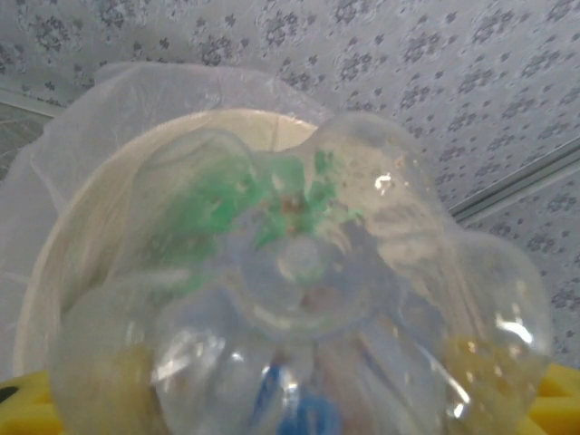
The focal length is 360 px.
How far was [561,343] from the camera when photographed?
642 mm

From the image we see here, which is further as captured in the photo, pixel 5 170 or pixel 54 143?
pixel 5 170

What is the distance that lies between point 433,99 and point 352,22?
19.5cm

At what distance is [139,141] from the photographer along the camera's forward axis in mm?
165

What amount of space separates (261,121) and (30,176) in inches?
5.12

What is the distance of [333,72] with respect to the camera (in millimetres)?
487

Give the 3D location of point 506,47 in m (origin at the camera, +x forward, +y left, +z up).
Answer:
(0.472, -0.285, 0.229)

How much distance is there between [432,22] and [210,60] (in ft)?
0.921

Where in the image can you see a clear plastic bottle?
(299, 300)

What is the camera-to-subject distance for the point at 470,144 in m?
0.649

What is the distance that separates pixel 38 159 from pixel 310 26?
381mm

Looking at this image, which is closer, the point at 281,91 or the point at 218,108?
the point at 218,108

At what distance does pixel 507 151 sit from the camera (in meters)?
0.677

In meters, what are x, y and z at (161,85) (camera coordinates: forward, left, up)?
(0.166, 0.062, 0.062)

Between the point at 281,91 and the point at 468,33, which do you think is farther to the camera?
the point at 468,33

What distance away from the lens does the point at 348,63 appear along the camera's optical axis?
47.7 centimetres

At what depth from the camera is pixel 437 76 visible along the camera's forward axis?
50.6 centimetres

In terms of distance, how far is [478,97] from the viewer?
0.548 meters
